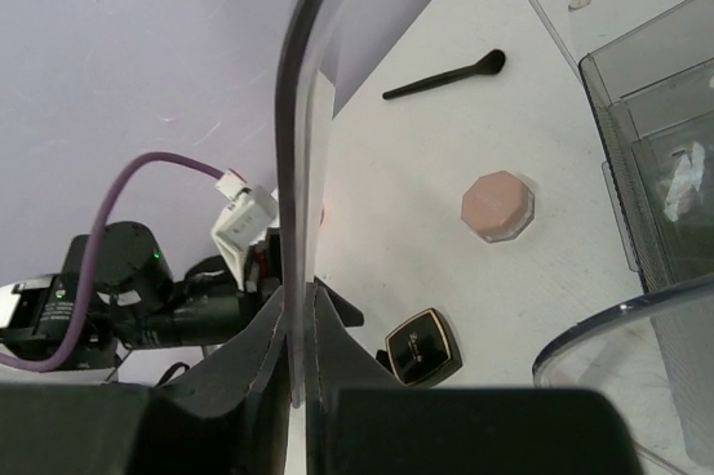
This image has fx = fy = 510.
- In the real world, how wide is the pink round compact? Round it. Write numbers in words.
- Seven centimetres.
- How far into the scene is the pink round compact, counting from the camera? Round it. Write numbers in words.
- Forty-eight centimetres.
